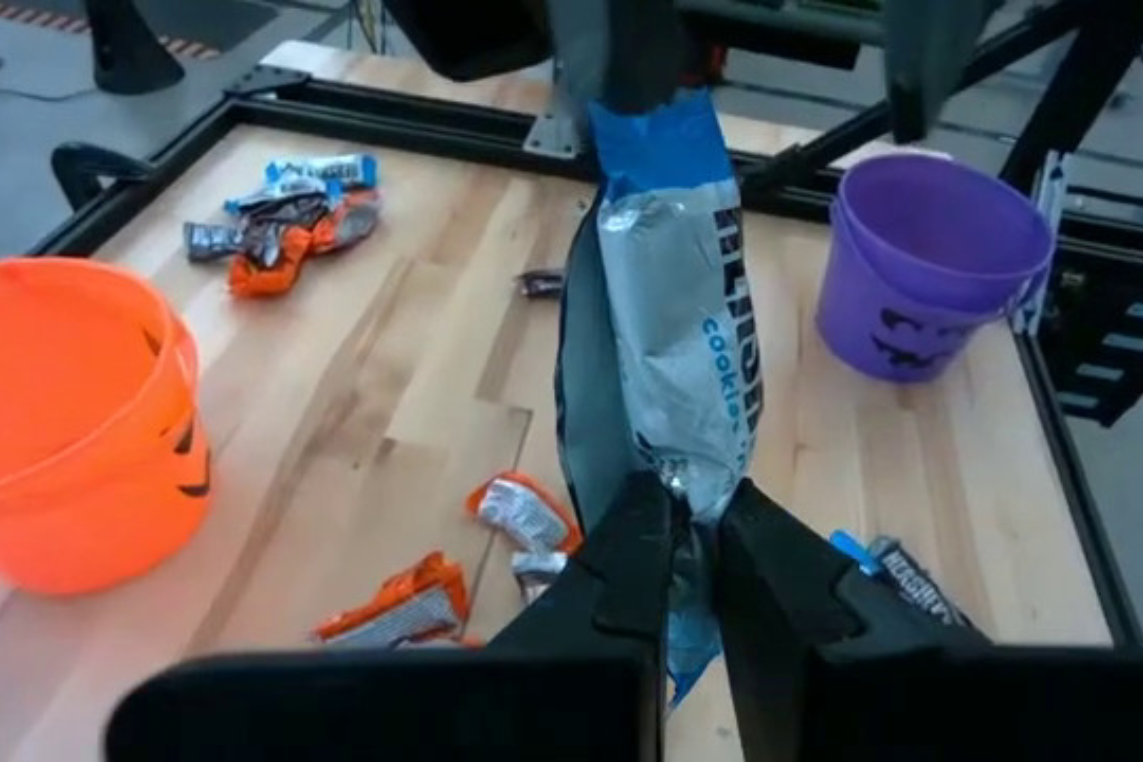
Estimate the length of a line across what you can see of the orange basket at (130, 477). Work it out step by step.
Actual span ~ 16.6 cm
Edge pixels: (77, 261), (77, 591)
Span in the image = 591 - 261 = 330 px
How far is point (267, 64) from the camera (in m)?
0.717
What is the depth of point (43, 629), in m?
0.336
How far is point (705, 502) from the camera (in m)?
0.097
